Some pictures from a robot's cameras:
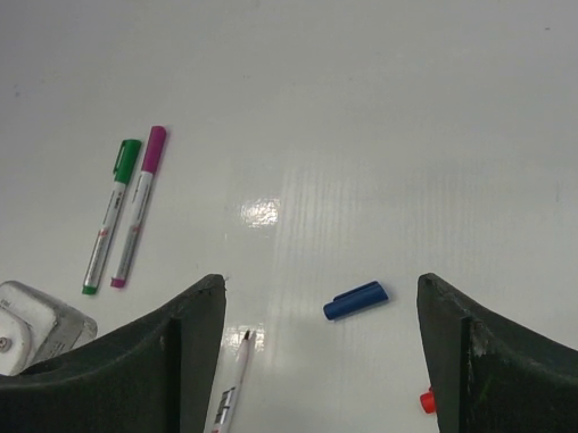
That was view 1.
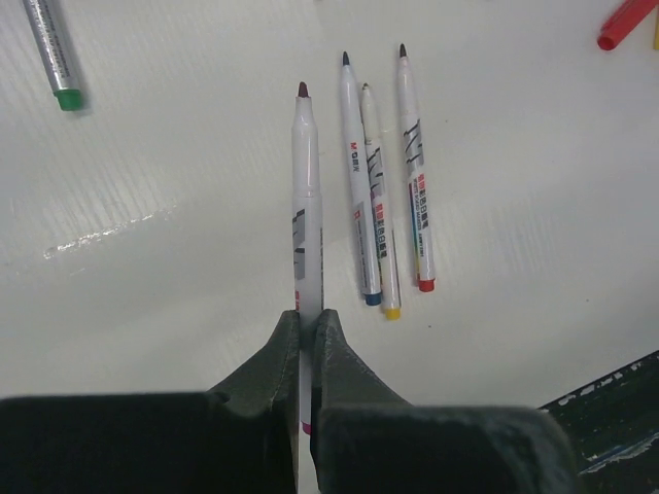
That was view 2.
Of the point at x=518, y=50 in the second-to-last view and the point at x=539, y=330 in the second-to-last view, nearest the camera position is the point at x=539, y=330 in the second-to-last view.
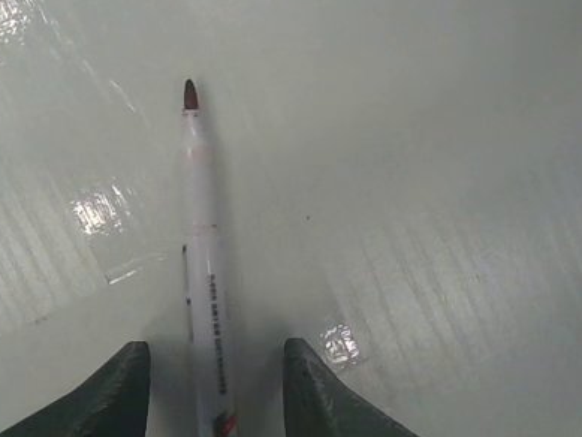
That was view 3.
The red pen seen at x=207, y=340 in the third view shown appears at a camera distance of 14.5 centimetres.
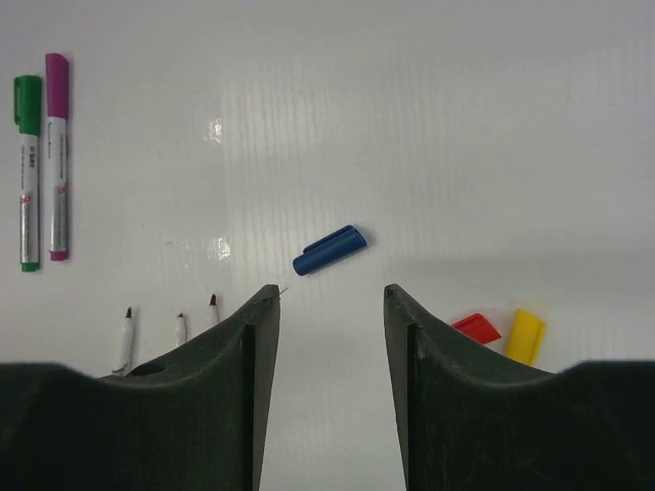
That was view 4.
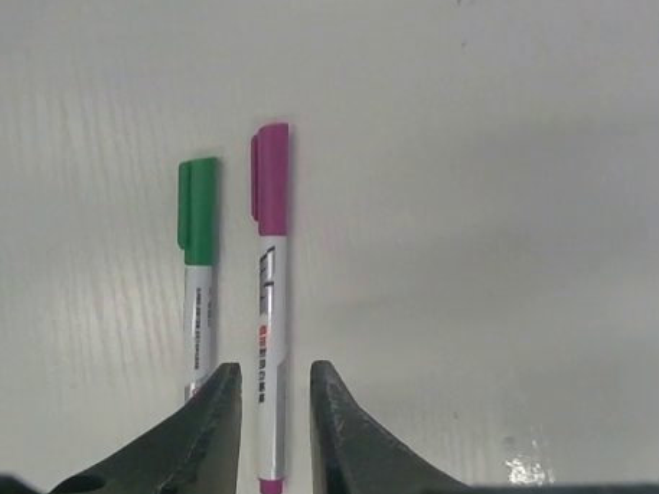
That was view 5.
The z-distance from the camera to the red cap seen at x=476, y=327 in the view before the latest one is 19.2 centimetres.
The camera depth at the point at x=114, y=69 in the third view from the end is 13.7 centimetres.
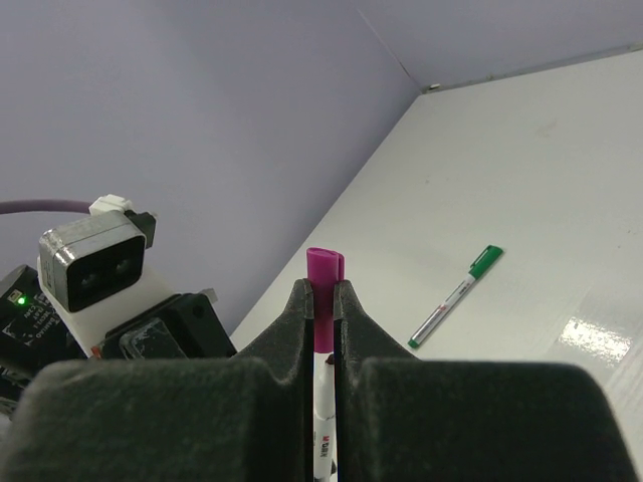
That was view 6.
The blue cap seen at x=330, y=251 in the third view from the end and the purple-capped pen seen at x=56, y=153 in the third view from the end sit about 21.0 centimetres from each other.
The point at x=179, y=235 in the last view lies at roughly 72.9 centimetres from the camera.
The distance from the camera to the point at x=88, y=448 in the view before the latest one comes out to 21.3 centimetres.
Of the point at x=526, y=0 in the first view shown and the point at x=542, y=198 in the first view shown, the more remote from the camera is the point at x=526, y=0 in the first view shown.
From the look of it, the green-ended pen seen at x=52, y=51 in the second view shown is 17.3 centimetres from the camera.
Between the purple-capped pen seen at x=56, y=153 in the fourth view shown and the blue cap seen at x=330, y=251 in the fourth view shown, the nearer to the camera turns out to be the blue cap.
